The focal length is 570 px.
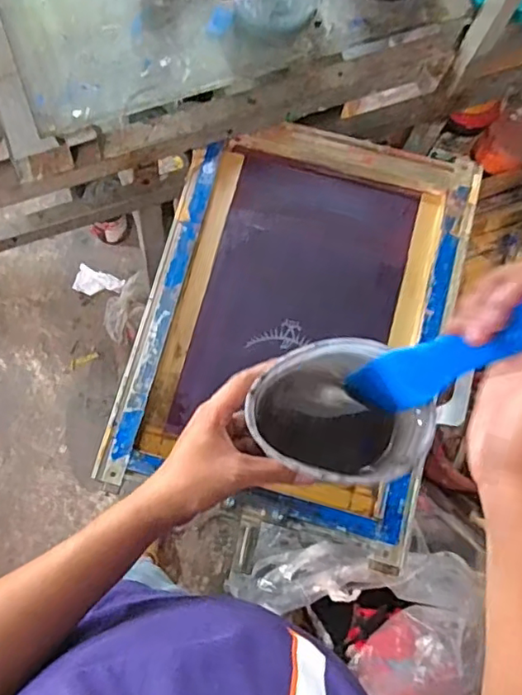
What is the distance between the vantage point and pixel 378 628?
1.142 m

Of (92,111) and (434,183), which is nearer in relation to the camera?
(92,111)

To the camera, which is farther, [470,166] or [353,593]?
[353,593]

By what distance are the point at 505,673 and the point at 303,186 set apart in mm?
666

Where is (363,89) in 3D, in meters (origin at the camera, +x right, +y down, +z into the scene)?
(0.133, -0.355, 0.848)

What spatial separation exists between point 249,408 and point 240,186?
477 millimetres

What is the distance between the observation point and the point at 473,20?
794mm

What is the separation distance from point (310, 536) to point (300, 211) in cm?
68.9

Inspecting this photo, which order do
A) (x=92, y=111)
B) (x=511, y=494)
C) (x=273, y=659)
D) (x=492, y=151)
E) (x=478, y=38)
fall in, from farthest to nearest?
(x=492, y=151), (x=478, y=38), (x=92, y=111), (x=273, y=659), (x=511, y=494)

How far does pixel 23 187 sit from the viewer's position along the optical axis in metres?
0.721

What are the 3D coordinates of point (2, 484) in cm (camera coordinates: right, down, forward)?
(-63.2, 33.5, 128.8)

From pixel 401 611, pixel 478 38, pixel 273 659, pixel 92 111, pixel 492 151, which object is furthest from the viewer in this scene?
pixel 492 151

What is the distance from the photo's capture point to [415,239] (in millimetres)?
842

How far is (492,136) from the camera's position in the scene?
1236 millimetres

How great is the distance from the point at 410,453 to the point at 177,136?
0.531 metres

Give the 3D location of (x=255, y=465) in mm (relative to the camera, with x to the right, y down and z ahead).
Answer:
(-8, 94, 449)

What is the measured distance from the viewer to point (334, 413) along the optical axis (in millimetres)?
526

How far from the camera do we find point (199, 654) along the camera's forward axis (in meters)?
0.331

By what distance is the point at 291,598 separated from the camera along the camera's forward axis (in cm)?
117.3

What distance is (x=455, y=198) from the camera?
33.19 inches

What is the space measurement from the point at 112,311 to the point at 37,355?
227mm

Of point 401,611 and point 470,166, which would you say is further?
point 401,611

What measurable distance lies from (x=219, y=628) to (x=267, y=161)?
2.134 feet
